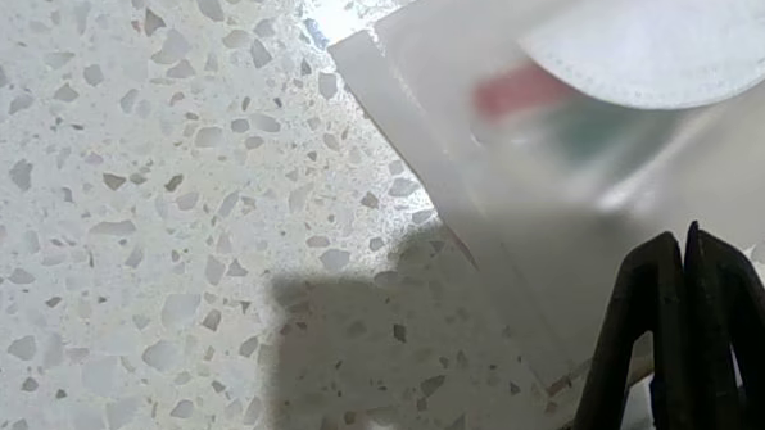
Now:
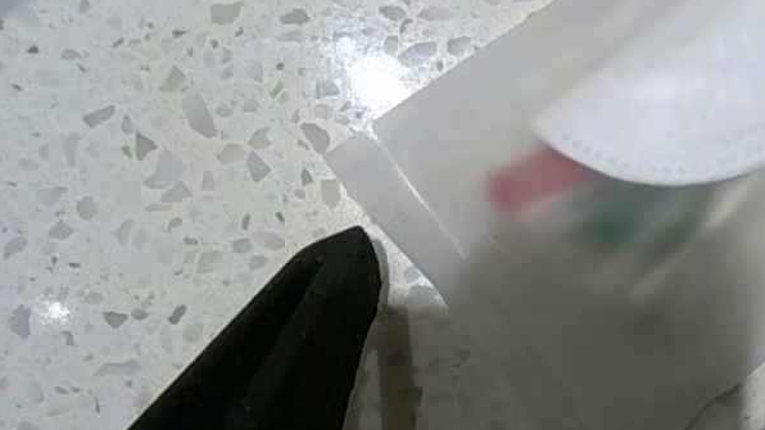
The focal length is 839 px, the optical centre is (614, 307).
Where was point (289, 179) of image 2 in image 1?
[289, 68]
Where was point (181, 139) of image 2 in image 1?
[189, 20]
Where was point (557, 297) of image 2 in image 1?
[528, 202]
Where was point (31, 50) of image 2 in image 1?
out of view
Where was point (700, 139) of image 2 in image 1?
[668, 73]
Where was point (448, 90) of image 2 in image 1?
[446, 2]
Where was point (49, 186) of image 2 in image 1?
[57, 50]
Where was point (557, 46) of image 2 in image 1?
out of view
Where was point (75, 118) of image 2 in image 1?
out of view
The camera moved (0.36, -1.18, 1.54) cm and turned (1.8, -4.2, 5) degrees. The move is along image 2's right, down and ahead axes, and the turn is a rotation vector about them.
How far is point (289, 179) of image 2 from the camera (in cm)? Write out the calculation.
In image 1: (289, 68)
Lens distortion: small
With the camera's turn undone = (289, 68) rotated by (-1.8, 4.2, -5) degrees = (342, 127)
Parallax in x = 342 - 289 = 53 px
Pixels from centre = 342 - 614 = -272 px
Depth = (focal length * move right - pixels from centre * move ahead) / parallax = (839 * 0.36 - (-272) * 1.54) / 53 = (302.04 - (-418.88)) / 53 = 720.92 / 53 = 13.6 cm
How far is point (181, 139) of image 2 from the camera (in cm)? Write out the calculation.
In image 1: (189, 20)
Lens distortion: small
With the camera's turn undone = (189, 20) rotated by (-1.8, 4.2, -5) degrees = (246, 92)
Parallax in x = 246 - 181 = 65 px
Pixels from centre = 246 - 614 = -368 px
Depth = (focal length * move right - pixels from centre * move ahead) / parallax = (839 * 0.36 - (-368) * 1.54) / 65 = (302.04 - (-566.72)) / 65 = 868.76 / 65 = 13.4 cm
